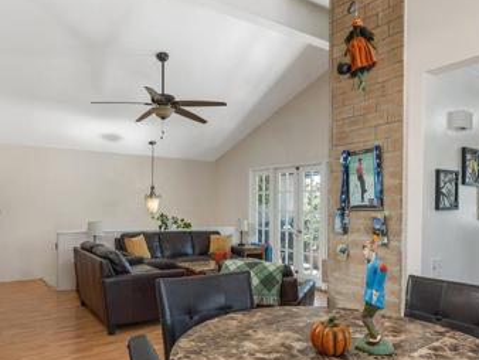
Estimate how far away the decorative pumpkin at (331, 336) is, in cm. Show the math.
Opposite edges: (309, 336), (352, 336)
Real size ~ 15.5 cm
Size in the image = 352 - 309 = 43 px
Focal length ~ 350 px
Distance = focal length * real size / size in the image = 350 * 15.5 / 43 = 126.2 cm
